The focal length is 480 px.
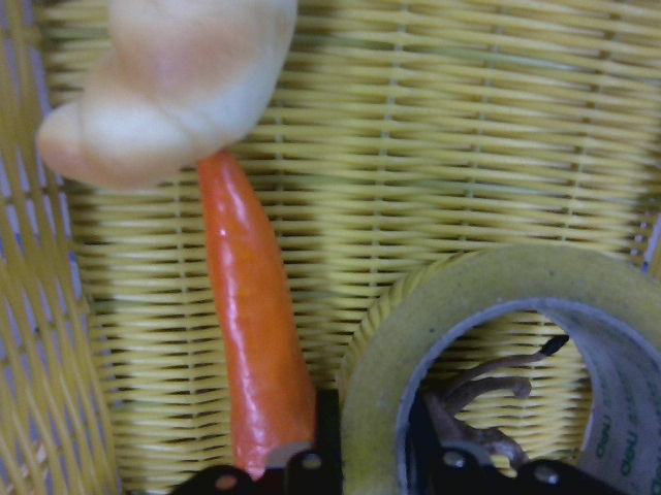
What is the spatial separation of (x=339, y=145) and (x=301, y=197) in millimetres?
21

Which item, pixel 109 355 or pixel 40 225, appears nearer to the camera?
pixel 40 225

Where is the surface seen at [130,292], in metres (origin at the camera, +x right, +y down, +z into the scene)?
(-0.070, 0.015, 0.167)

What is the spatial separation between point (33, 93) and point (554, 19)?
157 millimetres

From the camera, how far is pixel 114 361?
177mm

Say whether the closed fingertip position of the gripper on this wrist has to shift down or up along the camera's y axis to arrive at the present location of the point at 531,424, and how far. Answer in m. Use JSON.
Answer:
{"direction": "down", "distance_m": 0.021}

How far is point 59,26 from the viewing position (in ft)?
0.433

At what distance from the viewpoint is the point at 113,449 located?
186 millimetres

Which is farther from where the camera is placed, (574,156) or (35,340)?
(574,156)

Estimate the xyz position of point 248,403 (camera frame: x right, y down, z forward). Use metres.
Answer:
(-0.028, 0.051, 0.159)

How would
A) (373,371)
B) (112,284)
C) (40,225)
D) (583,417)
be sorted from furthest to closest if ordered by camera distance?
(583,417)
(112,284)
(40,225)
(373,371)

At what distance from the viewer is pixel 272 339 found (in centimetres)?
15.5

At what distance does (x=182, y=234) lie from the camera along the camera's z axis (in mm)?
162

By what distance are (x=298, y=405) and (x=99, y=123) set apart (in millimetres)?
107

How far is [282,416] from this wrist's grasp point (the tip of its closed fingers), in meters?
0.029

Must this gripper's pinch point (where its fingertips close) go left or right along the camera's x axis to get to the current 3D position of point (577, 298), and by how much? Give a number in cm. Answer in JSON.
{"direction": "right", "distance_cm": 5.1}

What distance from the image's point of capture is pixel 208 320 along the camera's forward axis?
176 millimetres

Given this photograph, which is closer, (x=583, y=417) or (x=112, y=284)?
(x=112, y=284)

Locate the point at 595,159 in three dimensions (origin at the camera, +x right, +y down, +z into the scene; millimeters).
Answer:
(94, -32, 171)

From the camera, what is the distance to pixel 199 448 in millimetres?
195

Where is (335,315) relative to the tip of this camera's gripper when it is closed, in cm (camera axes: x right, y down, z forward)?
(-1.1, -3.3, 2.1)

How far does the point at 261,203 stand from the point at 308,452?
8.1cm

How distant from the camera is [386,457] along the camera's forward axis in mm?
122

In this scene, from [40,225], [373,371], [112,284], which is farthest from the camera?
[112,284]

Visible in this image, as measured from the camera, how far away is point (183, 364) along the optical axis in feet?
0.598

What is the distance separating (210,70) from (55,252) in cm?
8.3

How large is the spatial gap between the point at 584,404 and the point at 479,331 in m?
0.075
